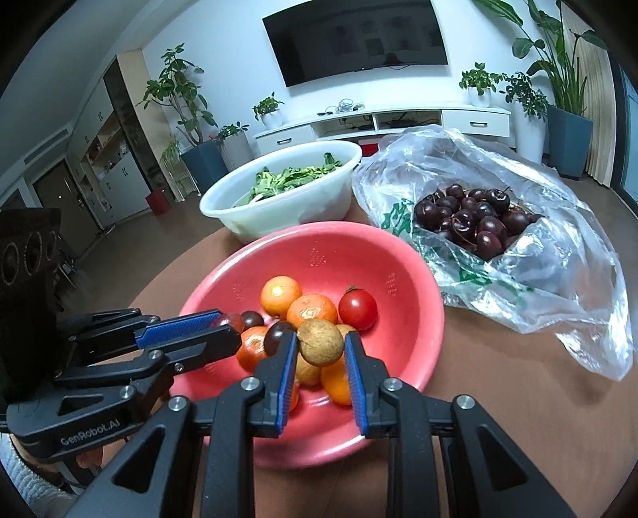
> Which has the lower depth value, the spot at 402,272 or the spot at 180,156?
spot at 402,272
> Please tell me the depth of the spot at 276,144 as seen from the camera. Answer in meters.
1.9
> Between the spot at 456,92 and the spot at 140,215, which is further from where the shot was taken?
spot at 140,215
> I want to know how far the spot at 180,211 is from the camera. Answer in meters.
2.3
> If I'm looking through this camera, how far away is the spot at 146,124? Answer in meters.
1.9
